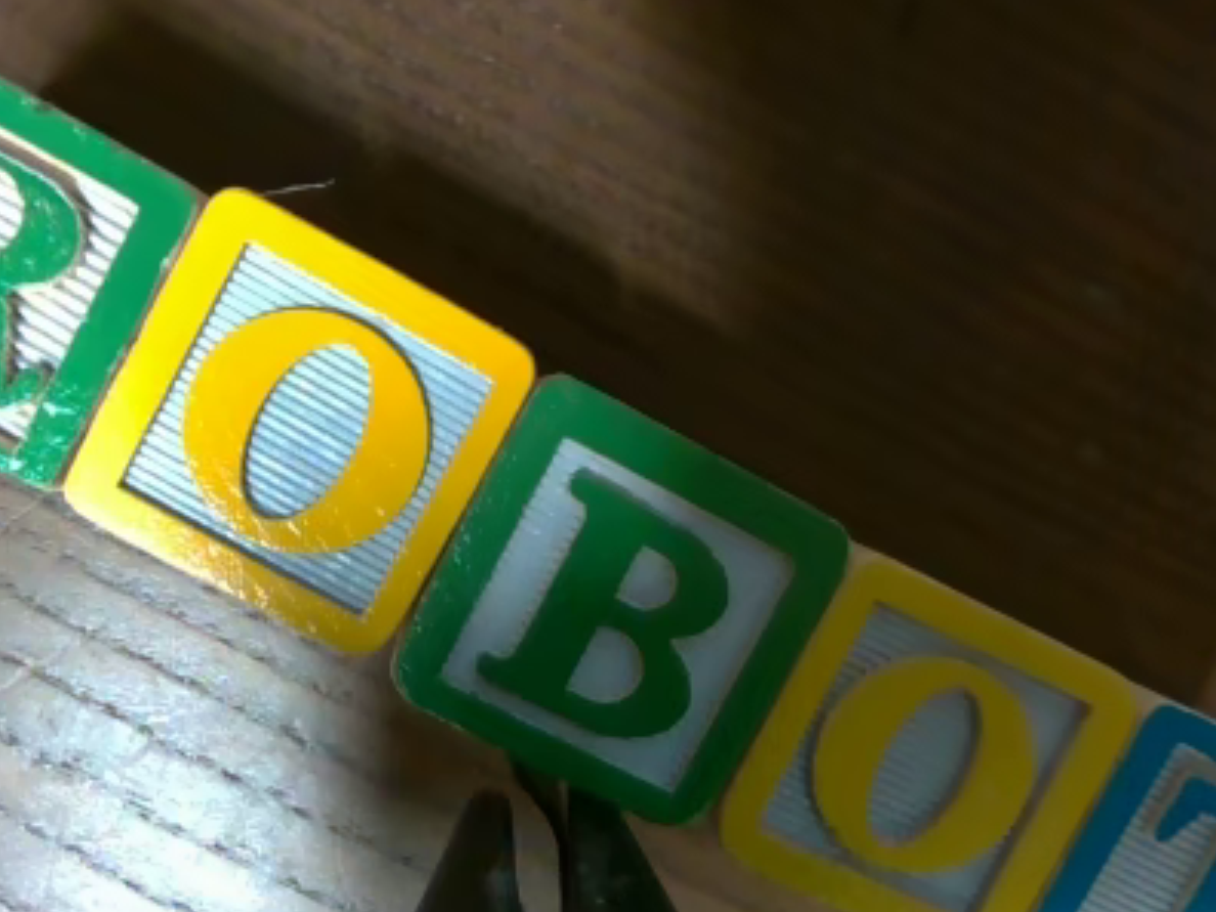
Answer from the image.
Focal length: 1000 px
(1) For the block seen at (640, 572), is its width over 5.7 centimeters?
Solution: No.
